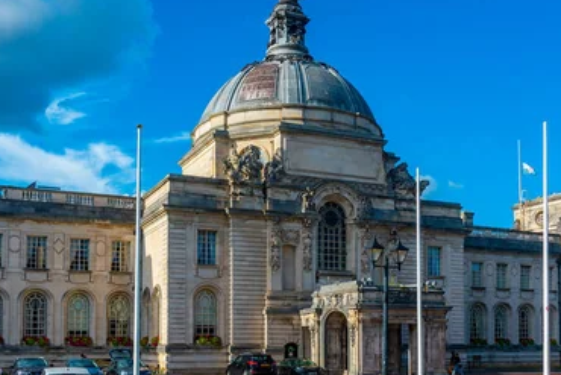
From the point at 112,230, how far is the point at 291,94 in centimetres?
1499

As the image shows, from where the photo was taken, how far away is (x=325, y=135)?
60.2m

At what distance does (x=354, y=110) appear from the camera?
6582 centimetres

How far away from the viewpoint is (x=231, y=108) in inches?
2571

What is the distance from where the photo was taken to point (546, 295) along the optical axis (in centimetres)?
2645

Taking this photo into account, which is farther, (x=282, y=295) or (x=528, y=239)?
(x=528, y=239)

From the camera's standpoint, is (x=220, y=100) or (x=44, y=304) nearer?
(x=44, y=304)

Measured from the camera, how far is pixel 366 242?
194ft

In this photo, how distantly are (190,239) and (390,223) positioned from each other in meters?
13.0

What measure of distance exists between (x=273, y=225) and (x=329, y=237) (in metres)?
4.11

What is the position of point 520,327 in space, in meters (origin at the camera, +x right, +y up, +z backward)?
(18.34, -10.63, -73.14)

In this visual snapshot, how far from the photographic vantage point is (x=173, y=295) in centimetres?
5428

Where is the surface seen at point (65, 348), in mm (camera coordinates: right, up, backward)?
(-12727, -9524, -56679)

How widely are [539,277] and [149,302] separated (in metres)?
32.0

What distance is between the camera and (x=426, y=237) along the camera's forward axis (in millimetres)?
62670

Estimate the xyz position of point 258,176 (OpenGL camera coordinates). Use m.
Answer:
(-1.33, 0.64, -57.29)

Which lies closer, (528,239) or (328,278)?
(328,278)

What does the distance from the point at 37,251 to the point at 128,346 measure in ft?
26.2

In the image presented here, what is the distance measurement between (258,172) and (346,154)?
6.95 m

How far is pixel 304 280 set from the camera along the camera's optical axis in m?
57.0

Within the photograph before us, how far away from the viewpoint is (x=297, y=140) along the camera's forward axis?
59846 millimetres
